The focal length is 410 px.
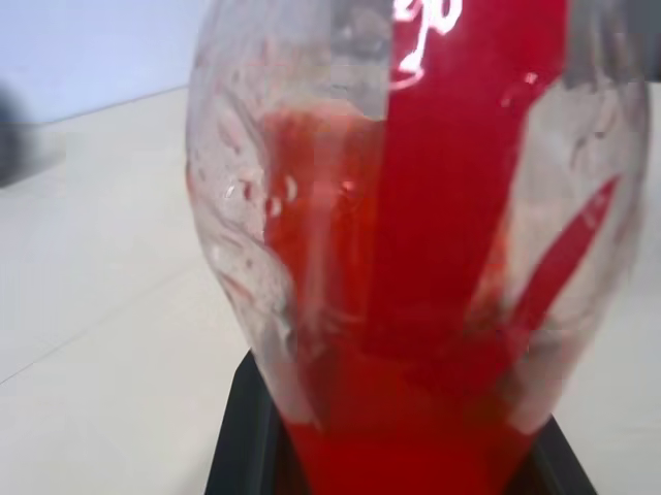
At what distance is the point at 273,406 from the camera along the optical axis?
6.3cm

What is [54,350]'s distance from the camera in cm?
19.8

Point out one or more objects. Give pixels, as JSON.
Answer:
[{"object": "bottle", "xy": [414, 259]}]

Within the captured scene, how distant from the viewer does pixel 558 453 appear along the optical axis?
0.07 meters

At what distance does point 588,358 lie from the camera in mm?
175

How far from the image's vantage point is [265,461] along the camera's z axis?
2.35 inches

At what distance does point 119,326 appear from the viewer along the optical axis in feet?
0.68

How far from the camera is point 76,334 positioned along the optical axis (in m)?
0.21

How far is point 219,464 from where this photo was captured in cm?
6.1
